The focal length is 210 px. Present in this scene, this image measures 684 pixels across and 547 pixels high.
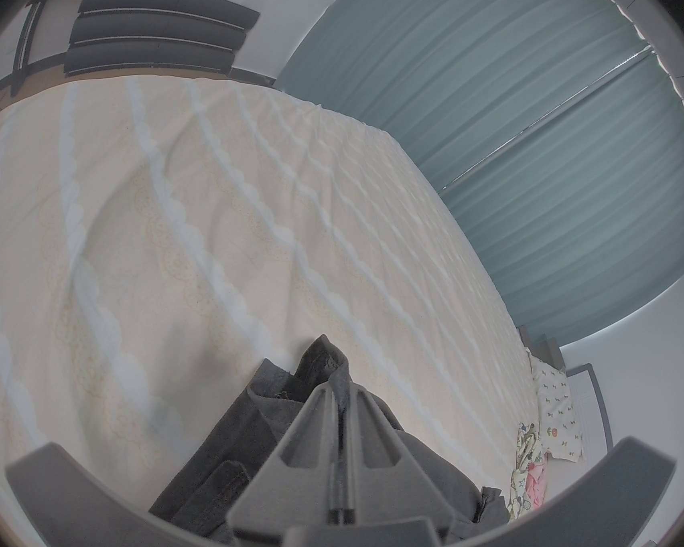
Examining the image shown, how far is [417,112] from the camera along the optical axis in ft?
3.73

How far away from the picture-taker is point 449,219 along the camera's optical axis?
2.828 feet

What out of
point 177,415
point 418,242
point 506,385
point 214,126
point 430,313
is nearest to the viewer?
point 177,415

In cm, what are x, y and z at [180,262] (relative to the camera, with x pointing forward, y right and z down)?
(12.0, -11.0, -0.9)

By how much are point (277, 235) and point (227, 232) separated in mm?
47

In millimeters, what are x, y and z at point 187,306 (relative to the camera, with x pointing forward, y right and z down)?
(111, -97, 20)

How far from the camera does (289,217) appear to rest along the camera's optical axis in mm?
210

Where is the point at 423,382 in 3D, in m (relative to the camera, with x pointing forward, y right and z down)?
(0.224, 0.099, 0.132)

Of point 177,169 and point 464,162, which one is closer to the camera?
point 177,169

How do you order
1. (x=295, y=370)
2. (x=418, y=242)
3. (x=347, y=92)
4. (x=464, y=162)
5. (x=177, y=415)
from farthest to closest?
(x=347, y=92) > (x=464, y=162) > (x=418, y=242) > (x=295, y=370) > (x=177, y=415)

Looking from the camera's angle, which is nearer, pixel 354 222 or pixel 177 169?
pixel 177 169

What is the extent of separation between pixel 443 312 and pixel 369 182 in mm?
293

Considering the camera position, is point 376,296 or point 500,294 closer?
point 376,296

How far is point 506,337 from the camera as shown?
71.8cm

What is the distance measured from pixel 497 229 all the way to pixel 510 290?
49.8 centimetres

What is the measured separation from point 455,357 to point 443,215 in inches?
26.53

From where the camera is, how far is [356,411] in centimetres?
6.7

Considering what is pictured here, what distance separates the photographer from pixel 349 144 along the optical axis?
0.46 meters

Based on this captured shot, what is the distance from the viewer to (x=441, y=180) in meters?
1.25

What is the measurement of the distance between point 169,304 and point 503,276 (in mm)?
1752

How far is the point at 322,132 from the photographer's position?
15.13 inches

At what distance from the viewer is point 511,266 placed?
48.62 inches

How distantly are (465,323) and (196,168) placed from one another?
52.3cm
